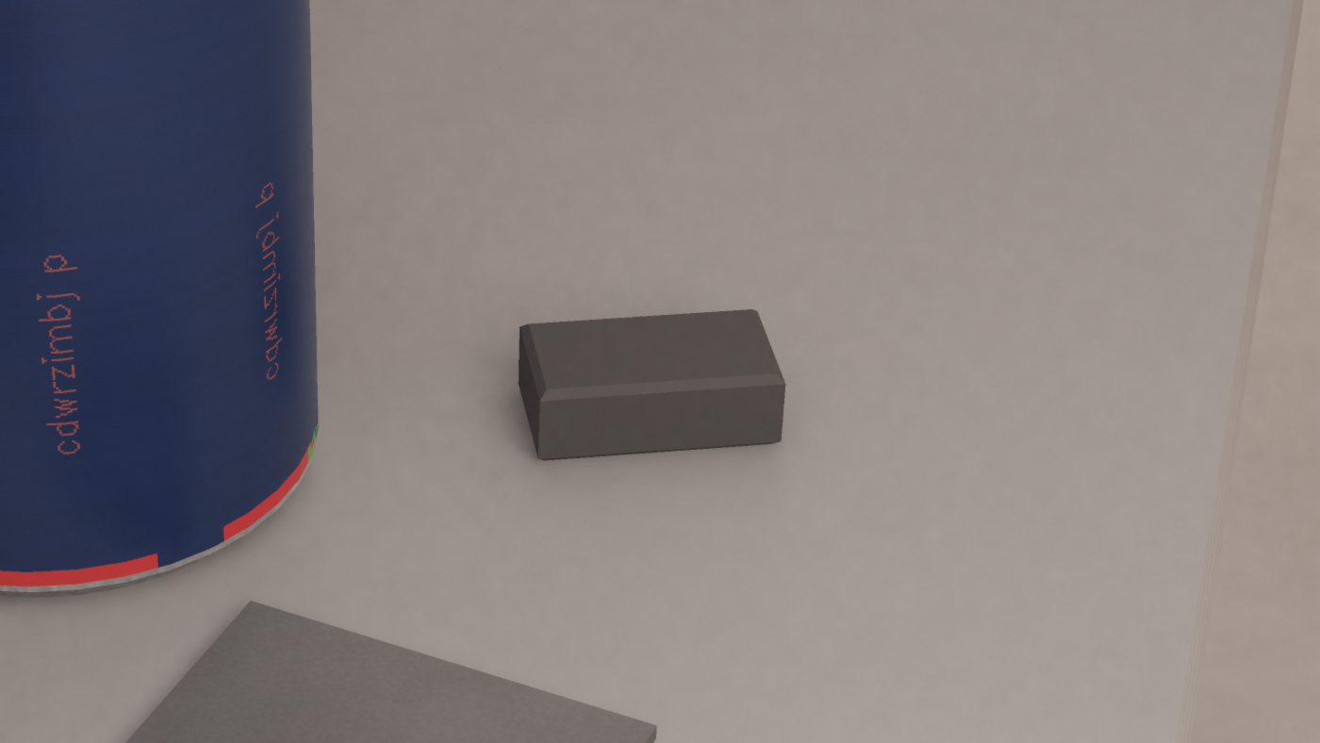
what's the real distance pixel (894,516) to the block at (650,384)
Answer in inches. Roughly 1.6 inches.
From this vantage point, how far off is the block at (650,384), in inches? About 17.9 inches.
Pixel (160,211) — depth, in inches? I'd say 15.6 inches.
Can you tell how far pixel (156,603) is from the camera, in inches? Depth: 16.9 inches.
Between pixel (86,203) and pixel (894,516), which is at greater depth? pixel (894,516)
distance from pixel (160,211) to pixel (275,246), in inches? About 0.9 inches, straight-line.
